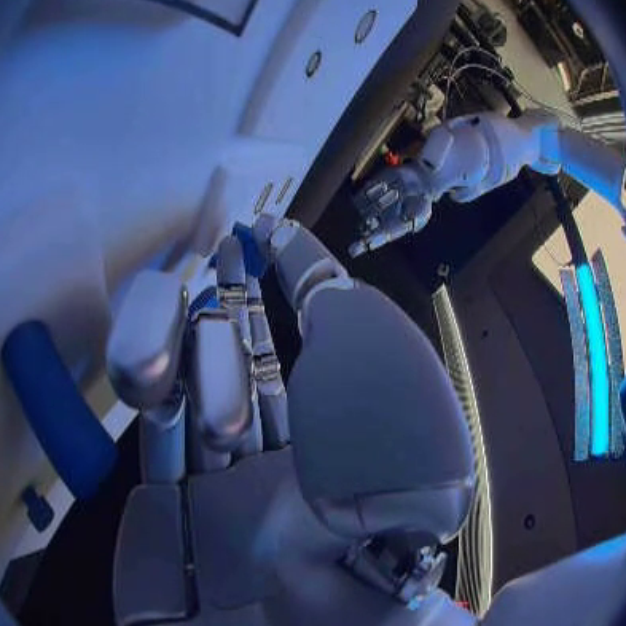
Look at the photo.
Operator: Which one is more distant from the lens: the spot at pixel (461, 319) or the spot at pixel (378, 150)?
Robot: spot at pixel (461, 319)
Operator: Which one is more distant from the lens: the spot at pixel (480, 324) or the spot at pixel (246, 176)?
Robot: spot at pixel (480, 324)
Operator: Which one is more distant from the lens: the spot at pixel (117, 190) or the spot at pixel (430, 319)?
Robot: spot at pixel (430, 319)
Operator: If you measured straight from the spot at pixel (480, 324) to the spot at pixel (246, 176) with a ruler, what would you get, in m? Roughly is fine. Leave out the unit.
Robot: 2.4
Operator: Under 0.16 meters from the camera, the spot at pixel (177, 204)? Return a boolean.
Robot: true
